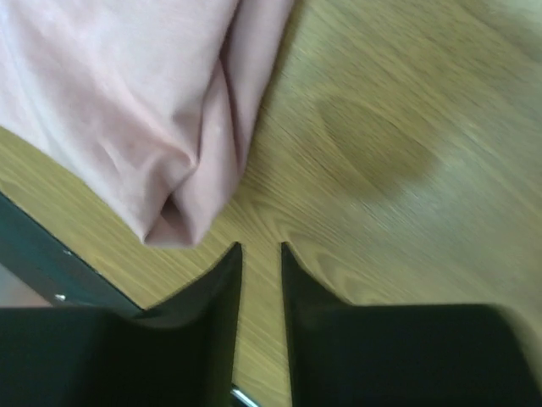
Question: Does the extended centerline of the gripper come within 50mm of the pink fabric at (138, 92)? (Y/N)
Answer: N

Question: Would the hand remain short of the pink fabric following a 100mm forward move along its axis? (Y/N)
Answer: N

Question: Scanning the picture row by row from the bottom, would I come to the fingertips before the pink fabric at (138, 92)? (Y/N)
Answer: Y

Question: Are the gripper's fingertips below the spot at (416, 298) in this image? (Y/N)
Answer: N

